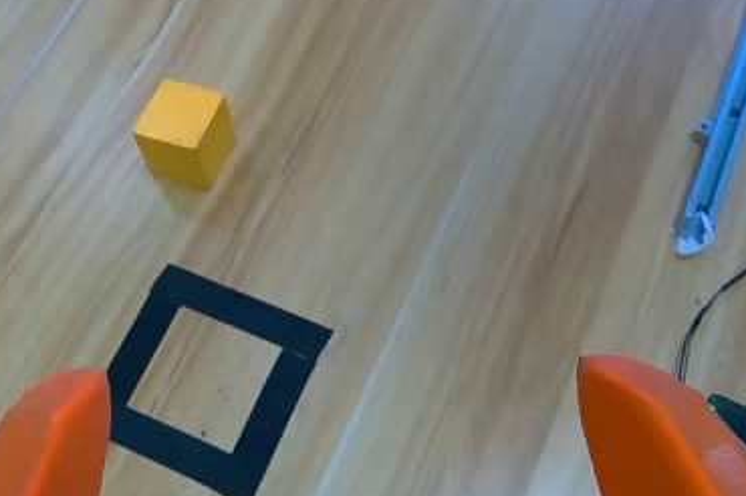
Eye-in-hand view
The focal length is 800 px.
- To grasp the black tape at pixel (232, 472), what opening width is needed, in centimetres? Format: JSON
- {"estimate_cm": 10.0}
